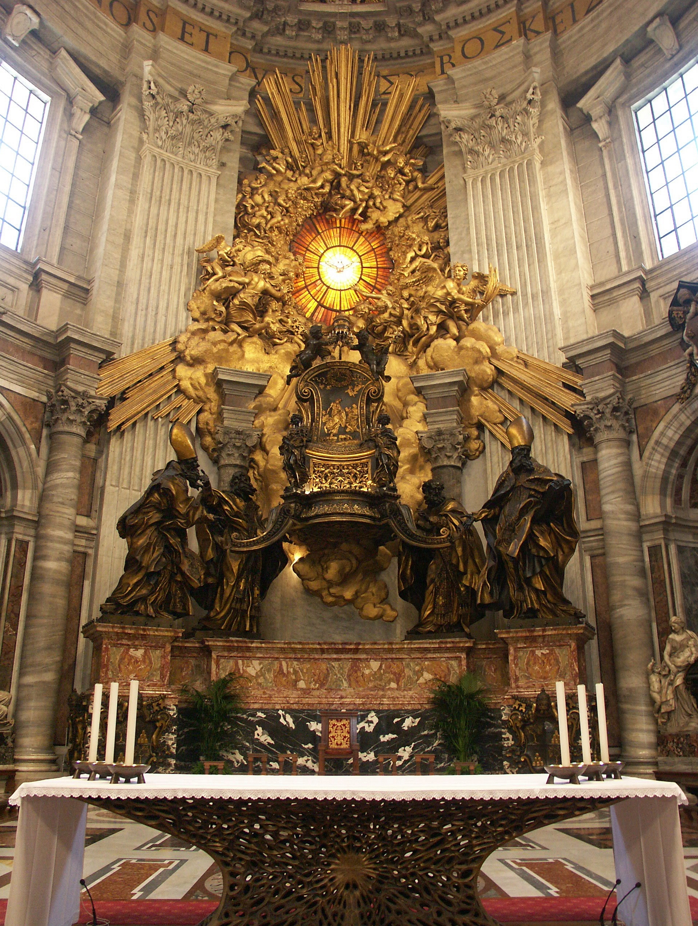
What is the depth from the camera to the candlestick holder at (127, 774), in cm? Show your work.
Edge pixels: (109, 768), (149, 768)
Physical span parallel to the image plane ≈ 21.6 cm
Span in pixels = 149 − 109 = 40 px
Focal length ≈ 750 px
Depth = focal length × physical span ÷ span in pixels = 750 × 21.6 ÷ 40 = 405.0 cm
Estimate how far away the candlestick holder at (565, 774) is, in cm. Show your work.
Edge pixels: (544, 768), (585, 765)
Physical span parallel to the image plane ≈ 22.6 cm
Span in pixels = √((585 − 544)² + (768 − 765)²) = 41 px
Depth = focal length × physical span ÷ span in pixels = 750 × 22.6 ÷ 41 = 413.4 cm
